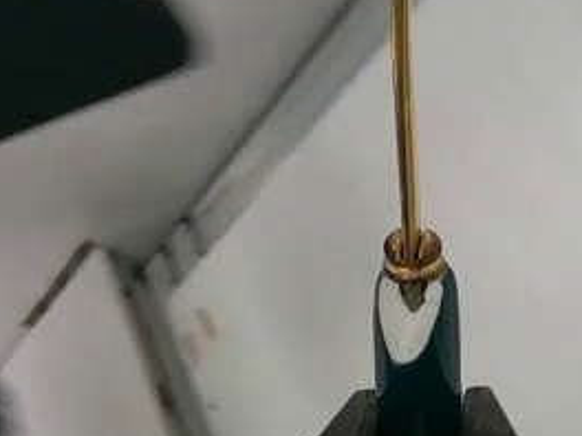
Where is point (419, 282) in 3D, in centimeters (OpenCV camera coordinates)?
(1.8, 0.9, 12.1)

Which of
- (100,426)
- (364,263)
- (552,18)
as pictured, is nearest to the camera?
(552,18)

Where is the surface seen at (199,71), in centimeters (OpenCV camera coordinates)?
(-6.2, -10.4, 66.0)

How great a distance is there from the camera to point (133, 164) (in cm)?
68.7

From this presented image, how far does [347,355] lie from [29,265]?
1.078ft

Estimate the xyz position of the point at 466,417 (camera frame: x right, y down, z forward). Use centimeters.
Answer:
(2.5, 2.9, 12.2)

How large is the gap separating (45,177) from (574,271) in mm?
416

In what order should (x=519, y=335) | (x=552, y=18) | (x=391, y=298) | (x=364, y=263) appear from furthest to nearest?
1. (x=364, y=263)
2. (x=552, y=18)
3. (x=519, y=335)
4. (x=391, y=298)

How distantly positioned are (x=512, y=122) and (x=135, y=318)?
319 millimetres

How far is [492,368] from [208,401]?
0.213 m

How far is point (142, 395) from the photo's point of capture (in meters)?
0.591

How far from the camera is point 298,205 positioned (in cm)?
54.4

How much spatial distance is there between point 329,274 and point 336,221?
0.032m

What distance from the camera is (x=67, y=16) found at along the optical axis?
0.168m

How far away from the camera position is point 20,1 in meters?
0.168

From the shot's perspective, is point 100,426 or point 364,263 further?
point 100,426

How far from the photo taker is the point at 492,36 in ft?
1.535

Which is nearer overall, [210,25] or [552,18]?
[552,18]

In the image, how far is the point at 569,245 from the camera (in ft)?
1.273

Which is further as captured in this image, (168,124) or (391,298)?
(168,124)

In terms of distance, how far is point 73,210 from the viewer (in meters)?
0.693

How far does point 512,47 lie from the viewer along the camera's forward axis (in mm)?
454

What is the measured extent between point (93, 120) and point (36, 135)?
3.9 centimetres
